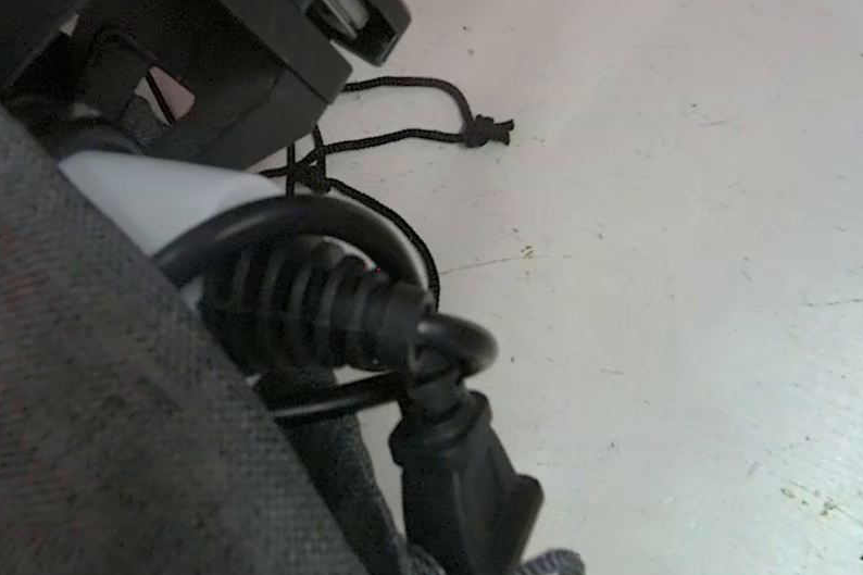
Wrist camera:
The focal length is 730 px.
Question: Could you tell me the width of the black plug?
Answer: 1.8 cm

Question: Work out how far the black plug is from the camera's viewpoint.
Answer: 10.3 cm

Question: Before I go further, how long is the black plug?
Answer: 3.1 cm

